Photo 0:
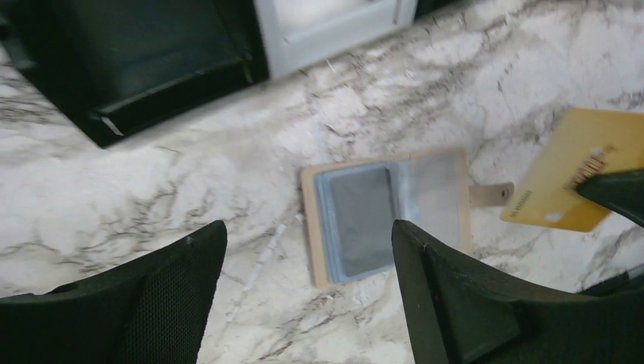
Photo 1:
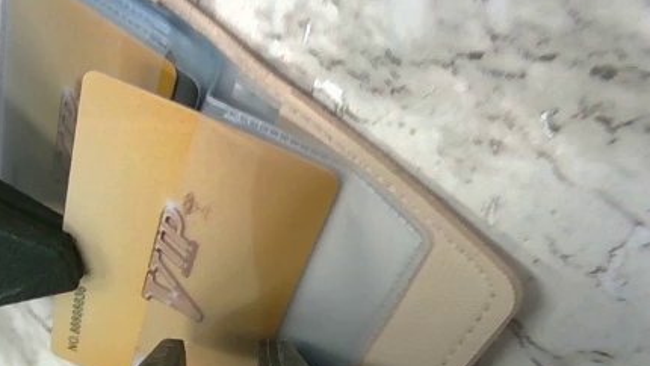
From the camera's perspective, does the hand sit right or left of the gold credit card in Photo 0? Left.
